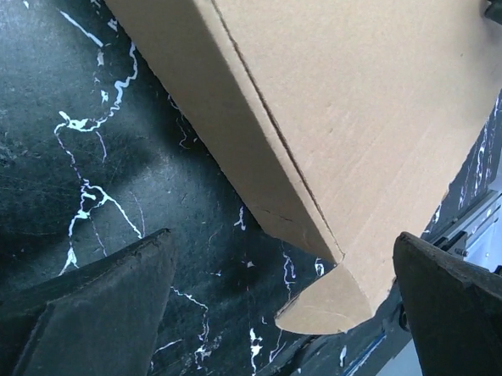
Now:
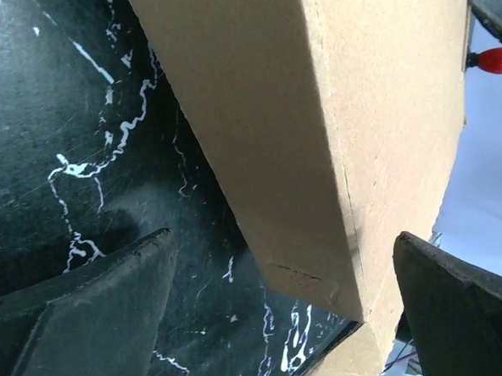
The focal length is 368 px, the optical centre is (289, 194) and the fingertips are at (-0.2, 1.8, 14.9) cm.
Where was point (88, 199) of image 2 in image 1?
[92, 150]
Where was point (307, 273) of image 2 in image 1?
[281, 215]
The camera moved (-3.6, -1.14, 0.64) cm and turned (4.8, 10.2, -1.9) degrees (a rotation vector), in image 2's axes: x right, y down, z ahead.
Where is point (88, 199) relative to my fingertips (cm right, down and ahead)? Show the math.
Same point in image 1: (92, 150)
Lens distortion: small
Corrected for the turn = (92, 150) rotated by (-4.8, -10.2, 1.9) degrees = (1, 169)
Disparity in x = 1 − 88 = -87 px
Pixels from centre = 1 − 289 = -288 px
Depth = (focal length × move right − pixels from centre × move ahead) ÷ disparity = (368 × (-3.6) − (-288) × 0.64) ÷ (-87) = (-1324.8 − (-184.32)) ÷ (-87) = -1140.48 ÷ (-87) = 13.1 cm
Right of the camera = (x − centre x) × depth ÷ focal length = (88 − 289) × 13.1 ÷ 368 = -7.2 cm
Down from the camera = (y − centre y) × depth ÷ focal length = (199 − 194) × 13.1 ÷ 368 = 0.2 cm
From the fingertips = (right, down, depth) − fingertips = (-7.2, 0.2, 13.1) − (-0.2, 1.8, 14.9) = (-7.0, -1.6, -1.8) cm
Between the fingers? no
